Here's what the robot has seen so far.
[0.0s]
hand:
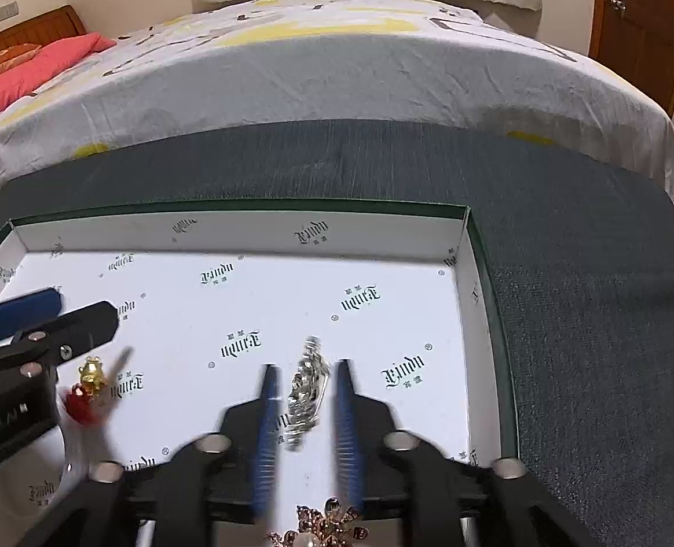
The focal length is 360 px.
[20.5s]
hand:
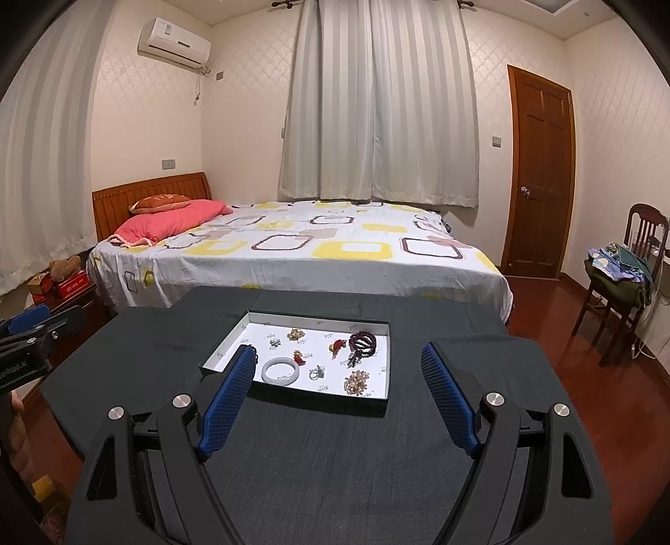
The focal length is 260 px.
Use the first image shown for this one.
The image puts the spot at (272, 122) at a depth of 0.37 m.
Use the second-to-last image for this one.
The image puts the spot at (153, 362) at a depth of 0.15 m.
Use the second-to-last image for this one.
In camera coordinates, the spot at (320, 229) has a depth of 0.18 m.
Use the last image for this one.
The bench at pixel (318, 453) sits 0.29 m from the camera.
